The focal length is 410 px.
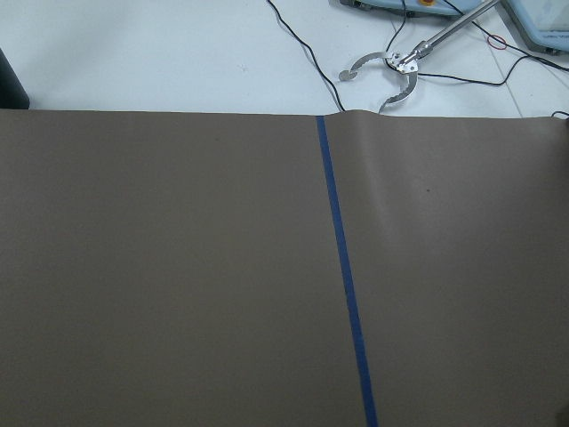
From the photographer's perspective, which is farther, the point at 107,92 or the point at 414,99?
the point at 414,99

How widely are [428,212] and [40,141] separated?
452mm

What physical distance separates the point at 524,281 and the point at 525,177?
0.491 feet

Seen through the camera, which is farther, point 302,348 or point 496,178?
point 496,178

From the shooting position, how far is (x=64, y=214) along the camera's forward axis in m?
0.426

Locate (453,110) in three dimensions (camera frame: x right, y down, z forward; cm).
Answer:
(29.6, -18.4, 72.4)

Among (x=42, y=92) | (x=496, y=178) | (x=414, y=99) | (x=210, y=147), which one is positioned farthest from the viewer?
(x=414, y=99)

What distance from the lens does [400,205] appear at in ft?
1.600

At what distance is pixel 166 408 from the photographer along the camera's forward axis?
35.5cm

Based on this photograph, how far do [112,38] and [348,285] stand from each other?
57.7cm

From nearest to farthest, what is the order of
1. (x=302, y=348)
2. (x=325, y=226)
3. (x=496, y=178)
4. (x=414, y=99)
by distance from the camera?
(x=302, y=348) < (x=325, y=226) < (x=496, y=178) < (x=414, y=99)

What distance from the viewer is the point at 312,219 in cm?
46.3

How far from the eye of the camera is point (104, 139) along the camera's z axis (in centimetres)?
47.6

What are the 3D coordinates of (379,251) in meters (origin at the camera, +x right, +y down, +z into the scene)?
(0.104, 0.039, 0.455)

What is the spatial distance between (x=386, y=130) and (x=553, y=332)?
0.980 feet

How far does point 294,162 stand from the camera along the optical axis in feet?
1.630

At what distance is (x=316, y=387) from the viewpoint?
378 mm

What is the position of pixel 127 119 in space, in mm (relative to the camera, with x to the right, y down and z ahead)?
(-188, -115, 494)

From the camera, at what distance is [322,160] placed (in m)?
0.504

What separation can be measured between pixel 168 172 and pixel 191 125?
72 millimetres

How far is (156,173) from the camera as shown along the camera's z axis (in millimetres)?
464

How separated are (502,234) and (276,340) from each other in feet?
0.973
